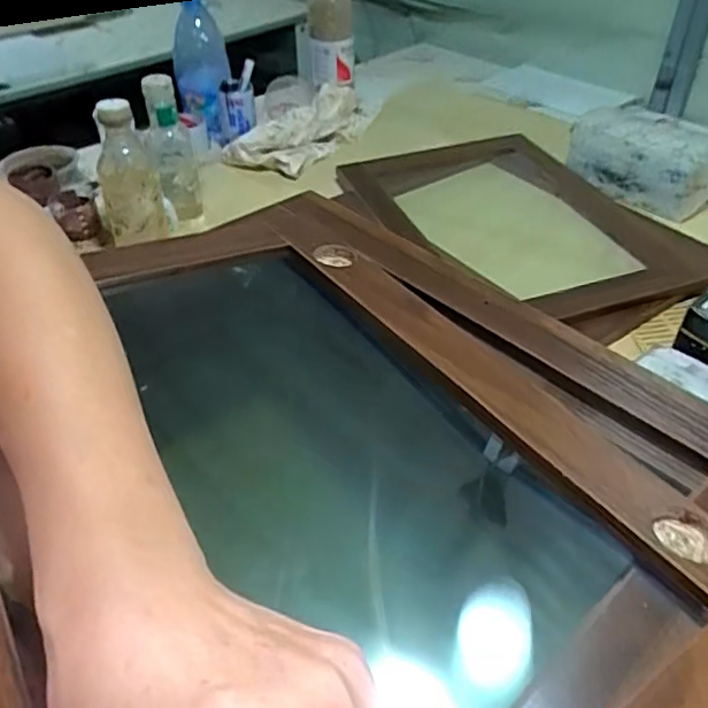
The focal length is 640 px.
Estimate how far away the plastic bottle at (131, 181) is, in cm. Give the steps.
Opposite edges: (110, 98), (141, 242)
True size ≈ 19.3 cm
Size in the image = sqrt((141 - 110)^2 + (242 - 98)^2) = 147 px
Distance = focal length * true size / size in the image = 640 * 19.3 / 147 = 84.0 cm
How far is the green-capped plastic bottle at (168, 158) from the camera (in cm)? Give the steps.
Opposite edges: (149, 74), (195, 225)
True size ≈ 23.1 cm
Size in the image = sqrt((195 - 149)^2 + (225 - 74)^2) = 158 px
Distance = focal length * true size / size in the image = 640 * 23.1 / 158 = 93.6 cm
